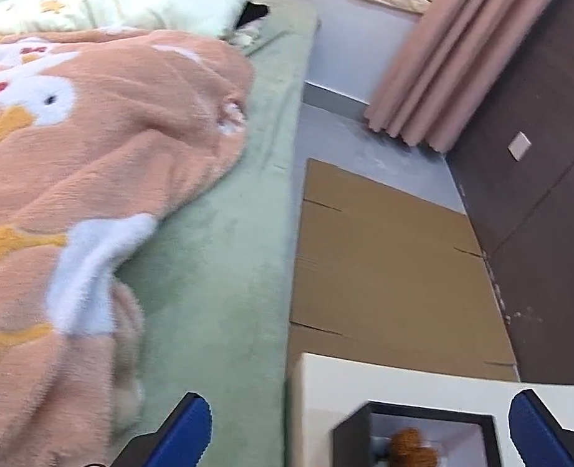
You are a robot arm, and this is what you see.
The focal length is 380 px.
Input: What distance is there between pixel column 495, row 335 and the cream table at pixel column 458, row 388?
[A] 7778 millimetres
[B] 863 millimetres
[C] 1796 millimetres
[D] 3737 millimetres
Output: [B] 863 millimetres
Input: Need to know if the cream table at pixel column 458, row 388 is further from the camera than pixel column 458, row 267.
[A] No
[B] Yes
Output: [A] No
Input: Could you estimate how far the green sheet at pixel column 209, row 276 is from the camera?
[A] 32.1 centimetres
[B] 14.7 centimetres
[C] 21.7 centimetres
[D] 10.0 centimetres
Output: [A] 32.1 centimetres
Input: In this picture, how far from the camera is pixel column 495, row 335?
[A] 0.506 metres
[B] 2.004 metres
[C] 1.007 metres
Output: [C] 1.007 metres
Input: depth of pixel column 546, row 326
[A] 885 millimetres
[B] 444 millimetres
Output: [A] 885 millimetres
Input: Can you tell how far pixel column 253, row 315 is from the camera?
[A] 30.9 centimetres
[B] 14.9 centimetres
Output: [A] 30.9 centimetres
